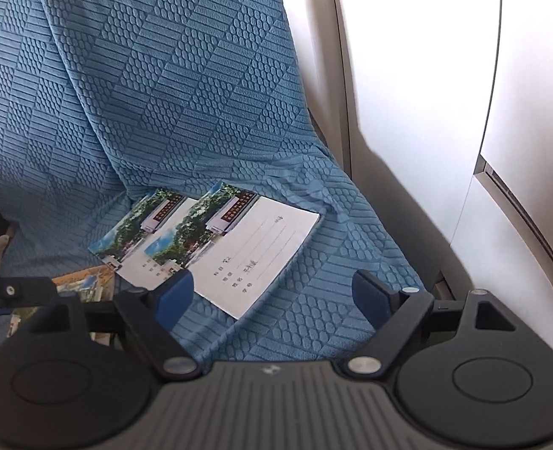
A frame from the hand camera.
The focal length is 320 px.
How far away from the viewer does the point at (523, 181) sit in millimeters? Roughly is fine.
203 mm

Which of the point at (466, 304) and the point at (473, 43) is the camera farther from?
the point at (473, 43)

Which one is closer to the lens, the point at (366, 30) or the point at (191, 179), in this image?
the point at (366, 30)

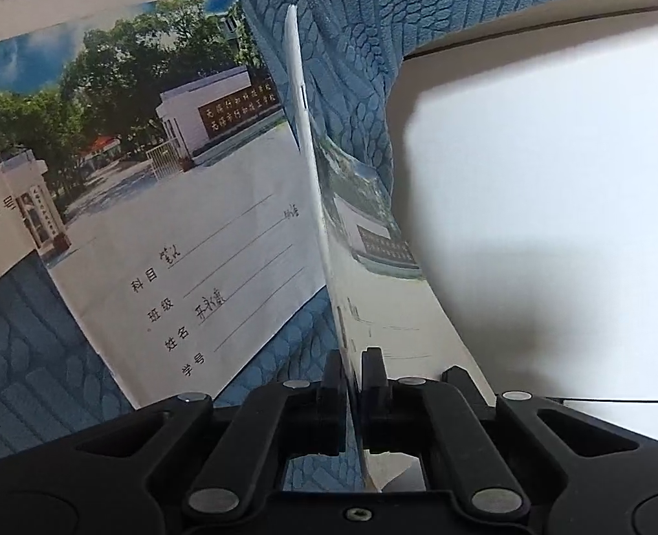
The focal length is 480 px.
How far away from the viewer does the point at (612, 372) sit in millimeters? Roughly is fine.
359 mm

Which of the point at (483, 255) and the point at (402, 443) is the camera farther from?
the point at (483, 255)

Which one is closer to the lens, the point at (158, 300) or the point at (607, 228), in this image?
the point at (158, 300)

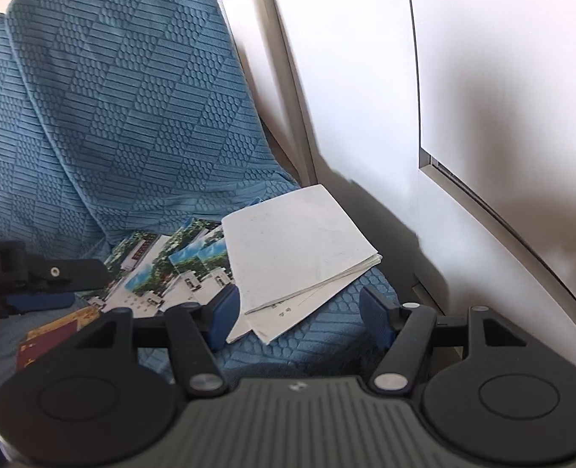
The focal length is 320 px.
How far away from the viewer does the point at (415, 173) sit in millimeters? Roughly is fine.
312 mm

Which of the point at (425, 0) and the point at (348, 300) is the camera farther from?
the point at (348, 300)

Which one is closer to the lens, the point at (190, 196) or the point at (480, 91), in this image?
the point at (480, 91)

